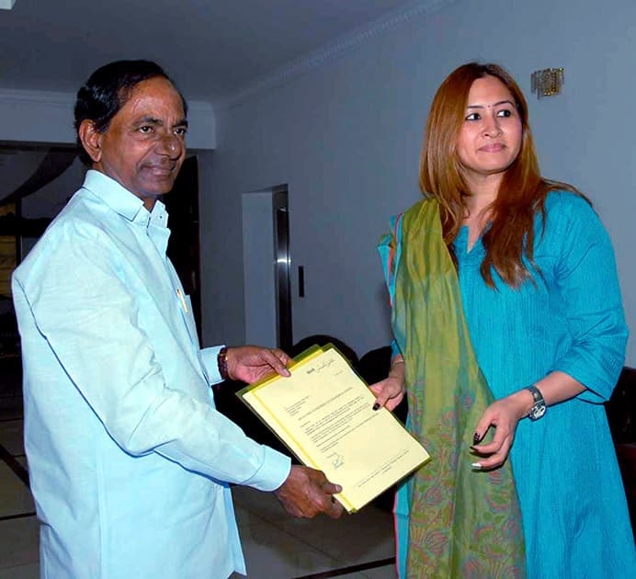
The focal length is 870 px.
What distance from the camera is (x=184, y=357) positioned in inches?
67.1

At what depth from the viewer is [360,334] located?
20.9 feet

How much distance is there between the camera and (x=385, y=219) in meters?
5.98

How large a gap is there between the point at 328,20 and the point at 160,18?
44.7 inches

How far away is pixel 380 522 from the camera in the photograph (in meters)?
4.62

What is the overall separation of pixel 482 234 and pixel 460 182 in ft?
0.53

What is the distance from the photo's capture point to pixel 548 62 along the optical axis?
15.0 ft

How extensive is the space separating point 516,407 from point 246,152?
662cm

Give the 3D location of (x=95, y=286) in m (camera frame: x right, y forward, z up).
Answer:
(-0.40, 1.55, 0.01)

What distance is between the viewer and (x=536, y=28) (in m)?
4.64

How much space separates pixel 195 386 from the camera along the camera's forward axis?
1.71 meters

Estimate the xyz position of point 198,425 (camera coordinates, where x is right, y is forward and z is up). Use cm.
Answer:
(-22, 160, -25)

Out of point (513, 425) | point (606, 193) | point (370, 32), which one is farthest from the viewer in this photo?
point (370, 32)

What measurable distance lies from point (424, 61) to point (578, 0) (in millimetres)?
1338

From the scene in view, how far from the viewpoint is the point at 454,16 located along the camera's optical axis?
17.3ft

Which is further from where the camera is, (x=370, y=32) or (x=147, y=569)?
(x=370, y=32)

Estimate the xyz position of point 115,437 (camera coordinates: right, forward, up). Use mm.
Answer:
(-366, 1575, -268)

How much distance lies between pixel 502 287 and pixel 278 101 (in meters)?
5.87

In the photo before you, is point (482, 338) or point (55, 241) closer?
point (55, 241)

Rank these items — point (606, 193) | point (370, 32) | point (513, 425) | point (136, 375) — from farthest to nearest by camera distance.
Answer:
point (370, 32) > point (606, 193) > point (513, 425) > point (136, 375)

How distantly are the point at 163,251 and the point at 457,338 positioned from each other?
0.68 m

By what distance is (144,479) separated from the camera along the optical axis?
1.65m
